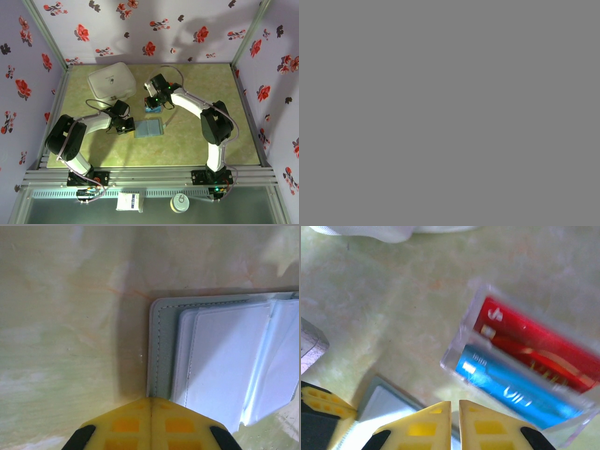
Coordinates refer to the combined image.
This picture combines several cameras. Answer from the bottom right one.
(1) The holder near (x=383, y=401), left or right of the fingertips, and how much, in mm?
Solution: left: 78 millimeters
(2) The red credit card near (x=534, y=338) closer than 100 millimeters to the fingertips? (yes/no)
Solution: yes
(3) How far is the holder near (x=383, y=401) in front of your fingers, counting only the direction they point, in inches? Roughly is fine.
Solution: 3 inches
